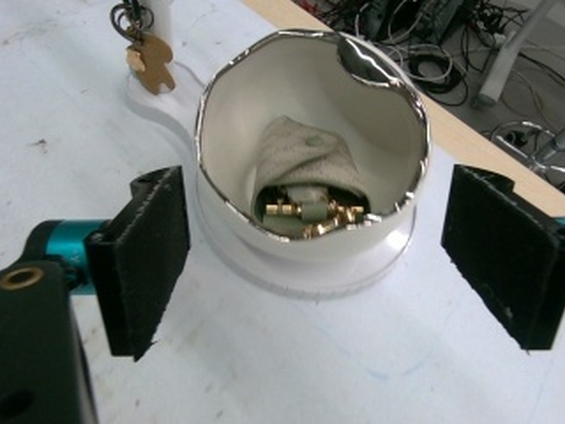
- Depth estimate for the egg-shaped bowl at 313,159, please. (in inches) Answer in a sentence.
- Looking through the camera, the egg-shaped bowl at 313,159 is about 8.1 in away.
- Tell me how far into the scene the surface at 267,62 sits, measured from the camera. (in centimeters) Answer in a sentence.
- The surface at 267,62 appears at a camera distance of 23.4 cm.
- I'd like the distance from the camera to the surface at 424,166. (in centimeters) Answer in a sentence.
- The z-distance from the camera to the surface at 424,166 is 18.9 cm.
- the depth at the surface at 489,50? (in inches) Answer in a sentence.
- The surface at 489,50 lies at roughly 61.1 in from the camera.
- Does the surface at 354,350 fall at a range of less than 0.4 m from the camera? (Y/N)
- Y
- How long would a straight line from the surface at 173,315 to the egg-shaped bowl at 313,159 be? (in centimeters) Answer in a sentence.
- Measured point to point, the surface at 173,315 and the egg-shaped bowl at 313,159 are 12.4 cm apart.
